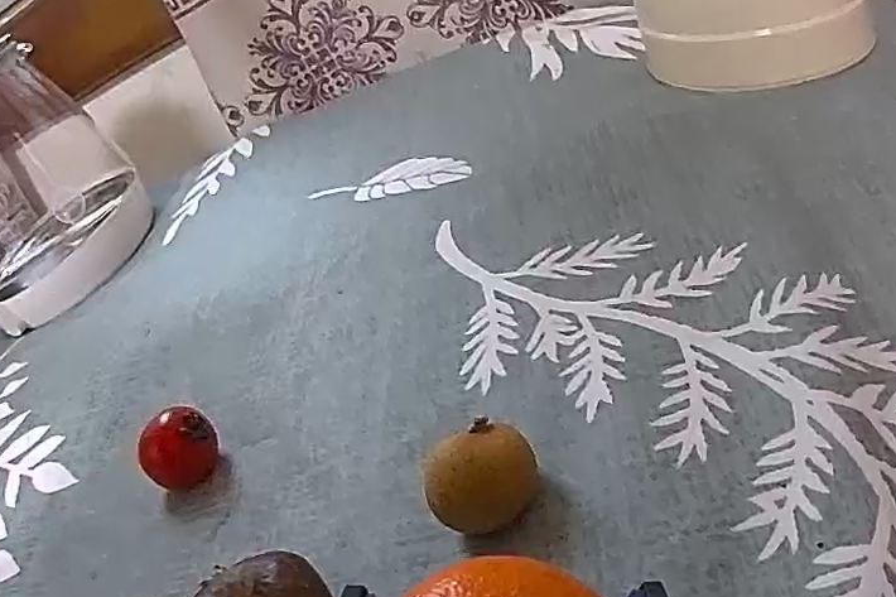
Is the small yellow fruit at x=478, y=477 found to the left or right of the small red fruit at x=177, y=443 in this wrist-cam image?
Right
Is the small yellow fruit at x=478, y=477 over 7 centimeters across?
No
